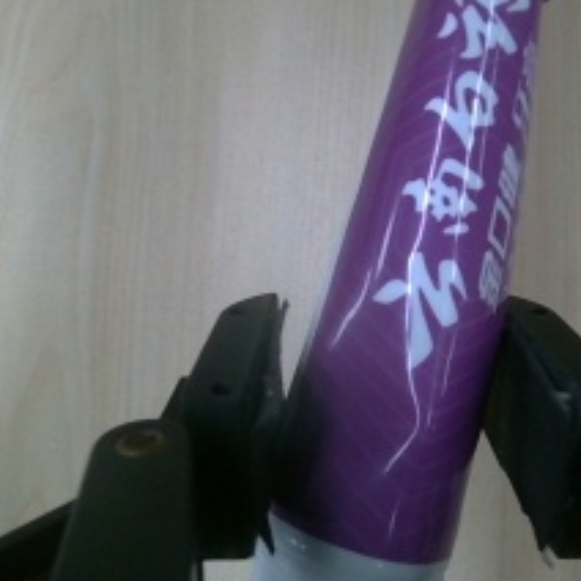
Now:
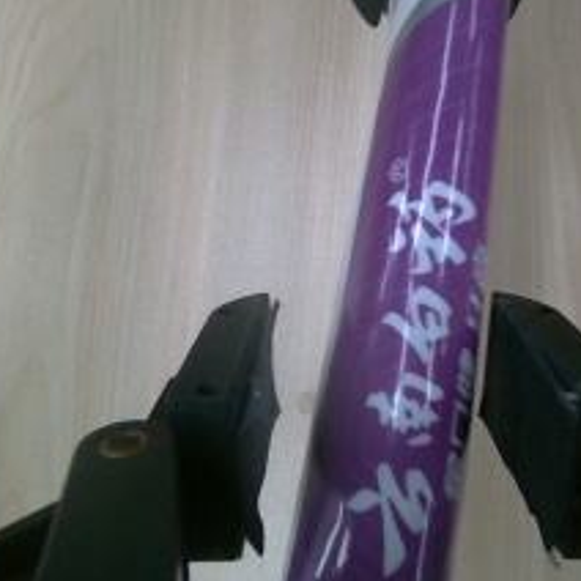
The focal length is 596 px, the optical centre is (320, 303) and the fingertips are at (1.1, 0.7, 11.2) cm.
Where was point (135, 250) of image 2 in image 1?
[145, 232]
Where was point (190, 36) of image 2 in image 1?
out of view
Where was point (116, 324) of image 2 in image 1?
[129, 313]
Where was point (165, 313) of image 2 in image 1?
[180, 299]
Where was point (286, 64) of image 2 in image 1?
[299, 15]
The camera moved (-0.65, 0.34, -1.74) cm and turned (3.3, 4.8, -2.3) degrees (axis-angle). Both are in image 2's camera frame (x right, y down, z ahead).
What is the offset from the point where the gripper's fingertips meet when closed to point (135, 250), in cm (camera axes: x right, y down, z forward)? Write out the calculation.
Same point in image 1: (145, 232)
Lens distortion: small
Corrected for the turn = (145, 232) rotated by (-3.3, -4.8, 2.3) degrees = (93, 257)
Shift in x = 93 - 135 = -42 px
Pixels from centre = 93 - 320 = -227 px
Depth = (focal length * move right - pixels from centre * move ahead) / shift = (596 * (-0.65) - (-227) * (-1.74)) / (-42) = (-387.4 - 394.98) / (-42) = -782.38 / (-42) = 18.6 cm
Right of the camera = (x - centre x) * depth / focal length = (135 - 320) * 18.6 / 596 = -5.8 cm
Down from the camera = (y - centre y) * depth / focal length = (250 - 303) * 18.6 / 596 = -1.7 cm
Offset = (right, down, depth) - fingertips = (-5.8, -1.7, 18.6) - (1.1, 0.7, 11.2) = (-6.9, -2.4, 7.4) cm
Between the fingers? no
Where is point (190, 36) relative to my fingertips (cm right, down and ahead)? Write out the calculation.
Same point in image 1: out of view, so can't triangulate
Depth ≈ 19.5 cm
Right of the camera = (x - centre x) * depth / focal length = (190 - 320) * 19.5 / 596 = -4.3 cm
Down from the camera = (y - centre y) * depth / focal length = (36 - 303) * 19.5 / 596 = -8.7 cm
Offset = (right, down, depth) - fingertips = (-4.3, -8.7, 19.5) - (1.1, 0.7, 11.2) = (-5.4, -9.4, 8.3) cm
Between the fingers? no
